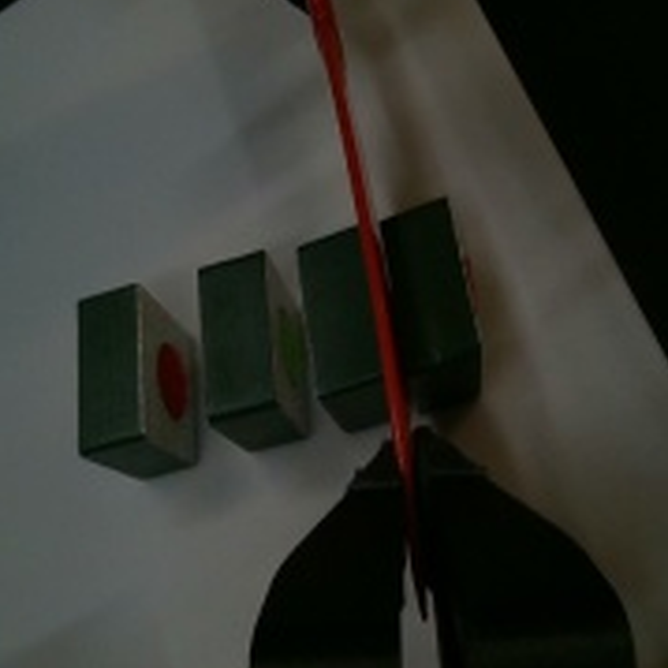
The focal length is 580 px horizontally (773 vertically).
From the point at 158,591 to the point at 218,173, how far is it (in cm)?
11.1

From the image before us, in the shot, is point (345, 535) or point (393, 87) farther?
point (393, 87)

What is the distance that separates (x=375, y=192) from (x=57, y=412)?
125 mm

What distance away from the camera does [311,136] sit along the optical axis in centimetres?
21.2

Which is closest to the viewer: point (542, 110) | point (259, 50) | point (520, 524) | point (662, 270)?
point (520, 524)

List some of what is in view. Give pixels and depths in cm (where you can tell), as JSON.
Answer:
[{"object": "sushi roll", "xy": [278, 352], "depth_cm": 15.5}, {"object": "white board", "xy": [87, 158], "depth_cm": 23.6}, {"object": "red knife", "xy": [382, 322]}]

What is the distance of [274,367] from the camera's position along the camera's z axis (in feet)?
0.49

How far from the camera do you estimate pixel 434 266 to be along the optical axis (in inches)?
5.97

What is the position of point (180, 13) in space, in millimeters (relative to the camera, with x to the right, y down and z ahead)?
(-62, -98, 244)

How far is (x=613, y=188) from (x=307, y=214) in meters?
0.10

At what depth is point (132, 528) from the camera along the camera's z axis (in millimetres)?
188

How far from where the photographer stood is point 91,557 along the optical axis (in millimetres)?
189

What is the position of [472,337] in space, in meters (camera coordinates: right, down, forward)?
(0.035, 0.001, 0.144)

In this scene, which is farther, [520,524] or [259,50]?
[259,50]

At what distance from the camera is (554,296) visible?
0.17 metres

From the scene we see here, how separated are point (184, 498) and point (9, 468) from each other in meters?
0.07

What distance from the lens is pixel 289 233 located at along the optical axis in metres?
0.20

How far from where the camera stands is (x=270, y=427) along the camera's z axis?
163 millimetres
